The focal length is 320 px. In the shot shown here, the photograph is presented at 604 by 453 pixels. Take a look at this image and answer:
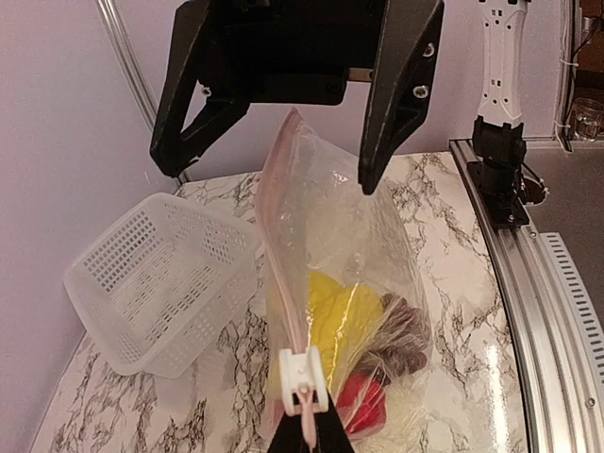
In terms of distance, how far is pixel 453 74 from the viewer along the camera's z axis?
1.904 ft

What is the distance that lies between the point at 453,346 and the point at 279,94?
33.6 cm

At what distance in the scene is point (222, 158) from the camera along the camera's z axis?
819mm

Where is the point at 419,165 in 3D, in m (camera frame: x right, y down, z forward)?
(0.236, -0.142, 0.636)

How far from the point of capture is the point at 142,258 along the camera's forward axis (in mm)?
594

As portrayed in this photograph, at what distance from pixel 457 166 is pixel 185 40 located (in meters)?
0.621

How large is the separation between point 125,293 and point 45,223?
20.9 centimetres

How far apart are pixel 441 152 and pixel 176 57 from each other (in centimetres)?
66.5

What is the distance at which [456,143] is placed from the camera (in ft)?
2.187

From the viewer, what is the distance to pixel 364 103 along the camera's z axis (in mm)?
661

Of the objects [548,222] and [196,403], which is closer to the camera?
[196,403]

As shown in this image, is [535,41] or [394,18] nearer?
[394,18]

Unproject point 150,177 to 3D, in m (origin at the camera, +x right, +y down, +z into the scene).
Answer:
(-0.409, -0.142, 0.750)

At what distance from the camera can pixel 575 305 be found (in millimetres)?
315

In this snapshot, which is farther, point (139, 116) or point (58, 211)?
point (139, 116)

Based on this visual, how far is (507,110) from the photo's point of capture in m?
0.376

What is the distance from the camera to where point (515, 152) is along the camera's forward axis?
0.408 m

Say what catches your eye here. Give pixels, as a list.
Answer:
- bag [330, 255]
